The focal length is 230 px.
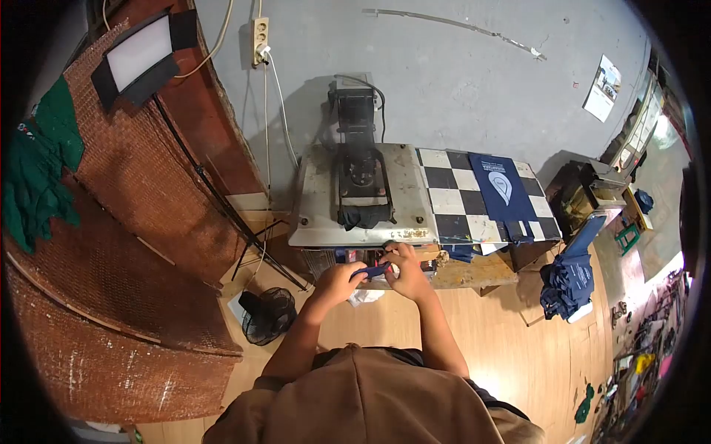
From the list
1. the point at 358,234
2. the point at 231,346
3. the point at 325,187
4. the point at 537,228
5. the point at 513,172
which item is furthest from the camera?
the point at 231,346

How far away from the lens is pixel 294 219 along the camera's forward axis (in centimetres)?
58.6

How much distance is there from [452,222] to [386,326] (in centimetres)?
89.0

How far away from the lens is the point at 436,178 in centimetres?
92.5

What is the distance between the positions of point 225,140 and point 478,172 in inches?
55.81

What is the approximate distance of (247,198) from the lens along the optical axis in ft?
5.491

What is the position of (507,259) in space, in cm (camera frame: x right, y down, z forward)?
(99.3, 25.1, 118.8)

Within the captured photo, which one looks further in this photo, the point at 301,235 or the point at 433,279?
the point at 433,279

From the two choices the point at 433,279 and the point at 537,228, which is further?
the point at 433,279

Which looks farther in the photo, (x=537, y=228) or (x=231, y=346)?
(x=231, y=346)

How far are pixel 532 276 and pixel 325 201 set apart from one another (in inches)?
78.37

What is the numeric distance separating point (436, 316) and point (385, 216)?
0.241m

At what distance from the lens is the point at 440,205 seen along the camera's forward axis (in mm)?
838

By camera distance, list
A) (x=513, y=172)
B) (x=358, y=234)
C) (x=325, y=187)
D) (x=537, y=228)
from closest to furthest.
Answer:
1. (x=358, y=234)
2. (x=325, y=187)
3. (x=537, y=228)
4. (x=513, y=172)

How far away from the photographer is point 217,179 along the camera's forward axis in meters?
1.536

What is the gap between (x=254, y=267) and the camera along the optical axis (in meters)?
1.559

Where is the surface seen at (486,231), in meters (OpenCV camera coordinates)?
(0.528, 0.042, 0.780)

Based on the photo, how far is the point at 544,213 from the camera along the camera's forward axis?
828mm

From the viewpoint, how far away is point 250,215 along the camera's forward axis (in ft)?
5.948

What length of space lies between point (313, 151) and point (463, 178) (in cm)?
67.4

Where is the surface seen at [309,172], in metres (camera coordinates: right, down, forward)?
(-0.127, -0.145, 0.669)

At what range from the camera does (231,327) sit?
1.348 meters

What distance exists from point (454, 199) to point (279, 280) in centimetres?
125.9
